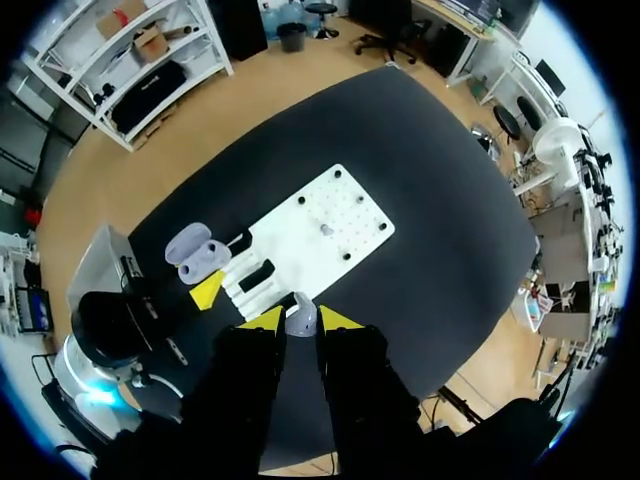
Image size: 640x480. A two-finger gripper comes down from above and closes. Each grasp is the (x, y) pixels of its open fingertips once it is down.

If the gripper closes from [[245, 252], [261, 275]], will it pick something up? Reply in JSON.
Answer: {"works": false, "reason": "finger_hits_object"}

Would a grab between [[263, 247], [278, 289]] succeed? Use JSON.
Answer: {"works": true}

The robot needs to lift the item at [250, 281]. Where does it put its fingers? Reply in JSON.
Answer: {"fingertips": [[252, 266], [267, 286]]}

